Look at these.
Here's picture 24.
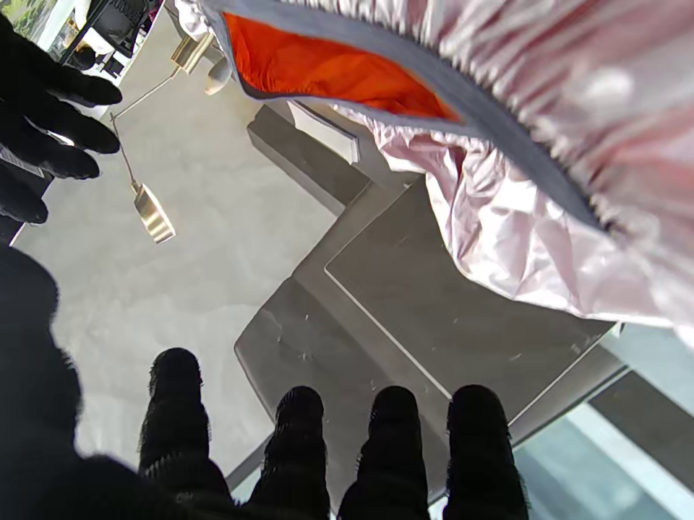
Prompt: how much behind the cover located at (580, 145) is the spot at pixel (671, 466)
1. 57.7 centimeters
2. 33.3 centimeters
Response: 2

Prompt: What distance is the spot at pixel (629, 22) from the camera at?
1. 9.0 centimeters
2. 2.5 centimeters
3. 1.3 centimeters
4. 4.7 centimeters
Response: 1

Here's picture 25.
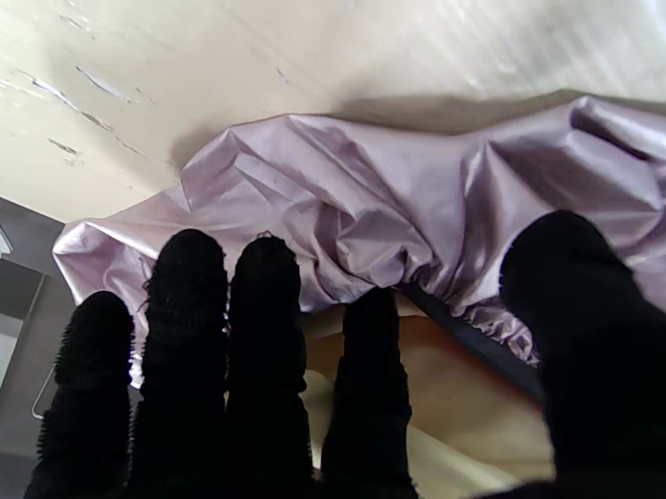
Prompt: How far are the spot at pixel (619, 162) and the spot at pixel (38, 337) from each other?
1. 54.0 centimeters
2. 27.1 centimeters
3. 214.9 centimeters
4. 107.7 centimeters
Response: 1

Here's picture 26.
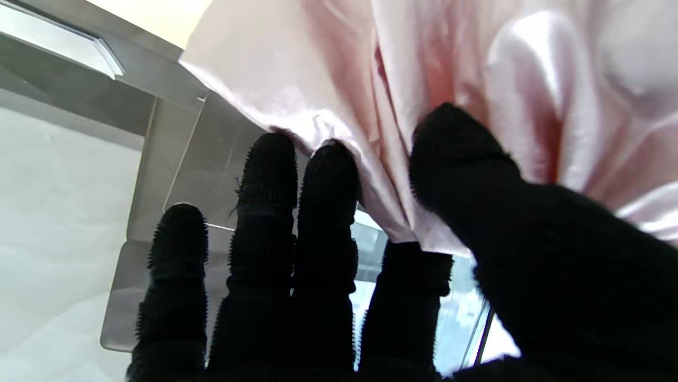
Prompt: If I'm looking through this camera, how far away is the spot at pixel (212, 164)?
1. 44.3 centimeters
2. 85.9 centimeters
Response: 1

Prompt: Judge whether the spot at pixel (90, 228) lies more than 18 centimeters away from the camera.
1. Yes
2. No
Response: 1

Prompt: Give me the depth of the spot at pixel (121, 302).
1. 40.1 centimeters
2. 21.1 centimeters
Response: 1

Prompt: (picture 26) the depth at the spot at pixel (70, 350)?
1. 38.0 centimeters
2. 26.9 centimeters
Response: 1

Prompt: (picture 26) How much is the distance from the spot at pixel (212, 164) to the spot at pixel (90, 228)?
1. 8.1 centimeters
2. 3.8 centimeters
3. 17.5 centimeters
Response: 3

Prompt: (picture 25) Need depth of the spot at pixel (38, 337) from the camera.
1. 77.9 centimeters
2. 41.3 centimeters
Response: 2

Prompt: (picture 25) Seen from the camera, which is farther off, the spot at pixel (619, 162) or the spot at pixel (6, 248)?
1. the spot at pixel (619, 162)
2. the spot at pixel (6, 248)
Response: 2

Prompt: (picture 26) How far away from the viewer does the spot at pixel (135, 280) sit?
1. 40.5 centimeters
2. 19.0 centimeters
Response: 1

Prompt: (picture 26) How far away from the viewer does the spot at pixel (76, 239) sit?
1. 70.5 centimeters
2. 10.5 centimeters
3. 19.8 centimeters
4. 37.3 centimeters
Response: 4

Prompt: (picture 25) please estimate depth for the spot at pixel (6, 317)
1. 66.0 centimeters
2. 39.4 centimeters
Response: 2

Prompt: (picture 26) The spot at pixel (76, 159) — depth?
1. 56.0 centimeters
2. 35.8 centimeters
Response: 2

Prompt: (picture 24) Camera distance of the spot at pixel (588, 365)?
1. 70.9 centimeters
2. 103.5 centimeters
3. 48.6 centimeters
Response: 3

